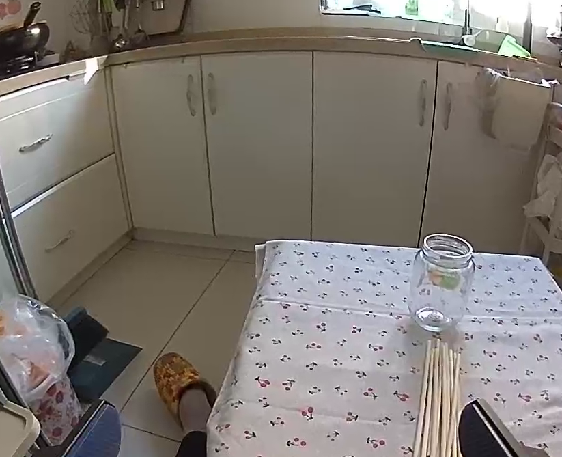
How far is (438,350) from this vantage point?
0.502m

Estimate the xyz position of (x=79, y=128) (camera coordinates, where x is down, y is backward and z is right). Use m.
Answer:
(-0.357, -1.293, -0.679)

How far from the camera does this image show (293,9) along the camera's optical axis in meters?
1.631

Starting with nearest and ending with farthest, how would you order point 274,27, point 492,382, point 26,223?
point 492,382
point 26,223
point 274,27

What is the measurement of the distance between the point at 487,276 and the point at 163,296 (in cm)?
103.2

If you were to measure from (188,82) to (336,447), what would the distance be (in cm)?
125.2

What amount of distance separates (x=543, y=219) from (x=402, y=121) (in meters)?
0.511

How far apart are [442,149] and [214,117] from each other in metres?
0.740

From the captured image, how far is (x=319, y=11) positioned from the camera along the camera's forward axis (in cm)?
161.2

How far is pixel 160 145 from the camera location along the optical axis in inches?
57.87

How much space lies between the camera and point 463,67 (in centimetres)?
109.1

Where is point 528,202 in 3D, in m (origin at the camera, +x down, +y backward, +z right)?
(-0.105, -1.174, 0.780)

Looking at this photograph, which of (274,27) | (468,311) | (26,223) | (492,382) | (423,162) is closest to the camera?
(492,382)

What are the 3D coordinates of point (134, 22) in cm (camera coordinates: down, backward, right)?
(-93.0, -163.5, -63.8)

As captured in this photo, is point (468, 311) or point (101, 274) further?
point (101, 274)

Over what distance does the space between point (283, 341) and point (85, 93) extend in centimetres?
118.8

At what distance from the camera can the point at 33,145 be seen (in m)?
1.090

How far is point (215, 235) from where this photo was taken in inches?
62.30

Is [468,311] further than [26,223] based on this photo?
No

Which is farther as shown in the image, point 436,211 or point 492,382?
point 436,211

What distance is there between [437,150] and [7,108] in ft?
4.131

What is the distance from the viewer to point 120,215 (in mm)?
1576

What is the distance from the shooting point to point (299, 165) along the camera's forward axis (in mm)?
1373
